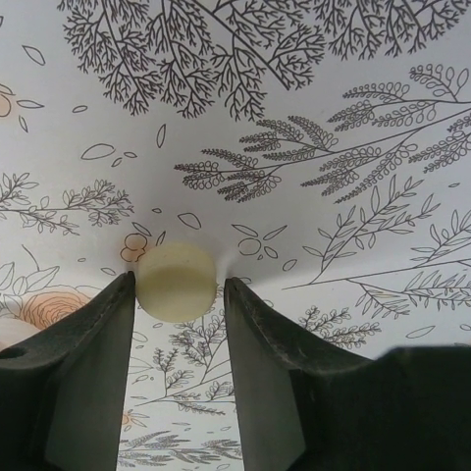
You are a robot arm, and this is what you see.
(1) gap between jaw tips and the yellowish cap?
Solution: 1.2 cm
